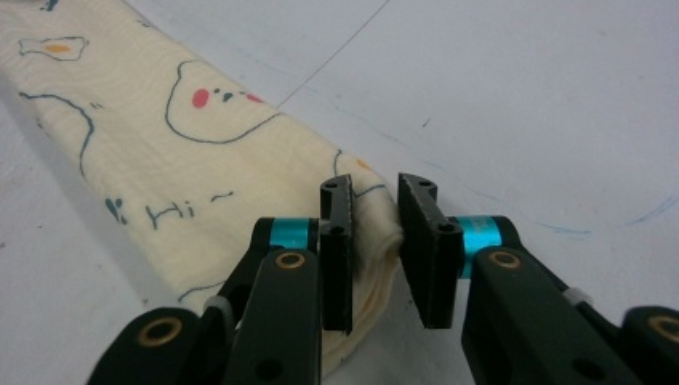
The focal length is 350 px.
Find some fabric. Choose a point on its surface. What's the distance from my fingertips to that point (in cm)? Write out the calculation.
Where the fingertips would meet: pixel (366, 212), depth ≈ 11.2 cm
Fabric: pixel (196, 161), depth ≈ 11.4 cm
Ahead = object depth - fingertip depth = 11.4 - 11.2 = 0.2 cm
Right of the fingertips ≈ -5.6 cm
Down from the fingertips ≈ -1.7 cm
Straight-line distance = √(ahead² + right² + down²) = √(0.2² + (-5.6)² + (-1.7)²) = 5.9 cm
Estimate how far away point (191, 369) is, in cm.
5.1
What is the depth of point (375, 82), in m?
0.142
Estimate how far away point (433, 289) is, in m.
0.073
